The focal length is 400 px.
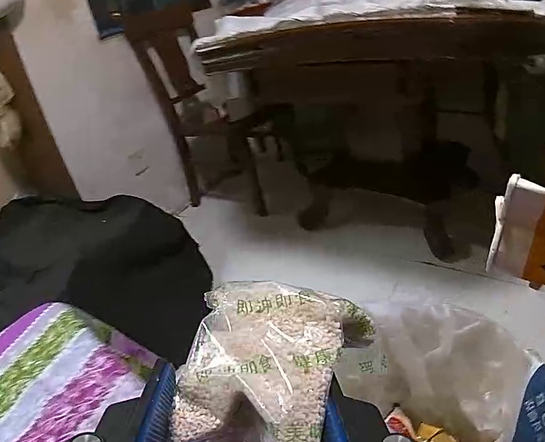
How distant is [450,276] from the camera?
109.4cm

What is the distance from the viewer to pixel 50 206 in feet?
4.37

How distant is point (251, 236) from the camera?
1.53 m

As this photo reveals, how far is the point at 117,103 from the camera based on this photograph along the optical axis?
1.54 meters

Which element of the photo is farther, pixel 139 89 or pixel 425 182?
pixel 139 89

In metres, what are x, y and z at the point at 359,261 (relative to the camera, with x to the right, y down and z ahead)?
(0.280, 0.127, 1.255)

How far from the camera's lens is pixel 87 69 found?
4.575 feet

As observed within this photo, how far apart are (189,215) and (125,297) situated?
0.75 m

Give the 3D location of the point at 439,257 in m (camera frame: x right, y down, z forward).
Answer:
(0.522, 0.105, 1.166)

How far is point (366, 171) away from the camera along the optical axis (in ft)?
4.47

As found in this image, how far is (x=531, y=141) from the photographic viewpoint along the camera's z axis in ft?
4.13

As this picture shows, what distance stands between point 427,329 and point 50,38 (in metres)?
1.55

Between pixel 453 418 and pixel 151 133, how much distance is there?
5.373ft

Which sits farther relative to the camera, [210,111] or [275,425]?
[210,111]

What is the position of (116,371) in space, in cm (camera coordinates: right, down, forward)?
(-15.9, 15.3, 36.6)

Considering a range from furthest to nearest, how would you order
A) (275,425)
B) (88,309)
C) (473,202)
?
1. (473,202)
2. (88,309)
3. (275,425)

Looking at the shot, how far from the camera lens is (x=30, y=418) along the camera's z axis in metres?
0.33

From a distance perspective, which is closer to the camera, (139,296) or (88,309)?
(88,309)

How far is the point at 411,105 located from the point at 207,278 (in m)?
0.86

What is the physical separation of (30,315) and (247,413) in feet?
1.73

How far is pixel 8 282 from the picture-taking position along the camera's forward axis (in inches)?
44.82

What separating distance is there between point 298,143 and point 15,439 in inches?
66.79

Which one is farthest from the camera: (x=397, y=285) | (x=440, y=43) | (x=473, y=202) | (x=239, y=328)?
(x=473, y=202)
